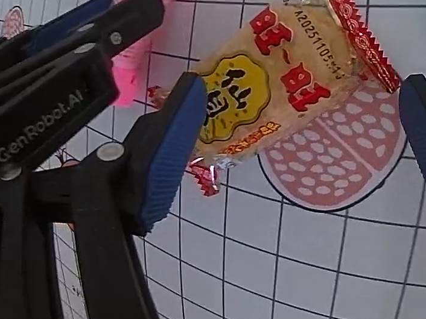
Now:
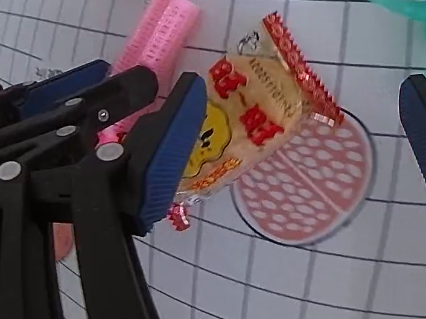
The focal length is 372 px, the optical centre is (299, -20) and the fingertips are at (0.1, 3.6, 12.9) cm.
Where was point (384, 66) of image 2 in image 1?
[415, 5]
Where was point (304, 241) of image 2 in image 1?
[336, 206]
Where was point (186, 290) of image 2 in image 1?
[216, 263]
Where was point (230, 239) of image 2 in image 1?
[258, 206]
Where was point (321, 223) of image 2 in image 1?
[353, 185]
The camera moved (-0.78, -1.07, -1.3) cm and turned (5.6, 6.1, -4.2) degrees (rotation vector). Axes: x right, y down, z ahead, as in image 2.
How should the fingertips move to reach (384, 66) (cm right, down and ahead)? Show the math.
In image 1: (415, 5)
Lens distortion: too large to triangulate
Depth by eye: about 14.9 cm
Right of the camera: about 3.5 cm
Down from the camera: about 3.6 cm
Offset = (right, down, depth) - fingertips = (3.5, 3.6, 14.9) - (0.1, 3.6, 12.9) = (3.4, 0.0, 2.0) cm
Between the fingers? no
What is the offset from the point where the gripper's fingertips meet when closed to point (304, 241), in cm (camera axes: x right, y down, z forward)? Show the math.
In image 1: (336, 206)
Lens distortion: large, but it mostly cancels out here
Corrected for the turn = (336, 206) rotated by (-5.6, -6.1, 4.2) degrees = (278, 259)
Disparity in x = 278 - 304 = -26 px
Pixels from centre = 278 - 299 = -21 px
Depth = (focal length * move right - pixels from centre * move ahead) / disparity = (372 * (-0.78) - (-21) * (-1.3)) / (-26) = (-290.16 - 27.3) / (-26) = -317.46 / (-26) = 12.2 cm
Right of the camera: about 0.2 cm
Down from the camera: about 10.5 cm
Offset = (right, down, depth) - fingertips = (0.2, 10.5, 12.2) - (0.1, 3.6, 12.9) = (0.1, 6.9, -0.7) cm
Between the fingers? no
